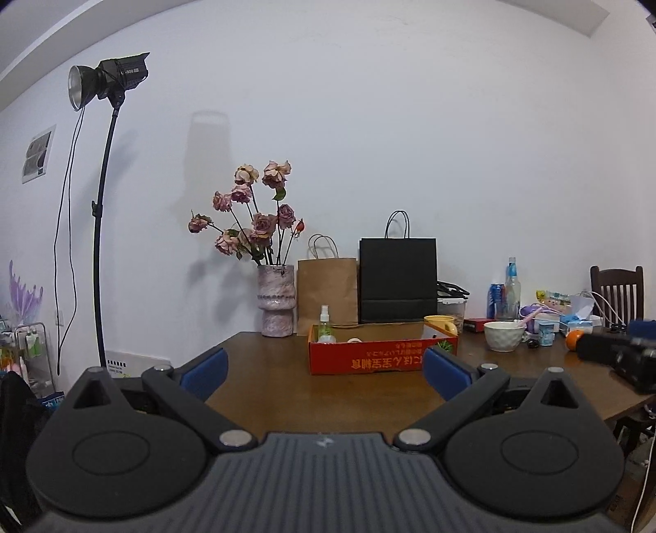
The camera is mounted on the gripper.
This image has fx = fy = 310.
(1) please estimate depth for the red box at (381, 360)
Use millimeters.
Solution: I'd estimate 621 mm.
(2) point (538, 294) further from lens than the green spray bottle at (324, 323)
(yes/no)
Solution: Yes
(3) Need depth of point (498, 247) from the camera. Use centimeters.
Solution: I'd estimate 105.8 cm.
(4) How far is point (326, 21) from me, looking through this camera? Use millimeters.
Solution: Maybe 1100 mm.
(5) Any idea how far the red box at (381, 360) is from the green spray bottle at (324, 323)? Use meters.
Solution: Around 0.207 m.
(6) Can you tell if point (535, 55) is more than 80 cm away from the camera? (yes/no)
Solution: Yes
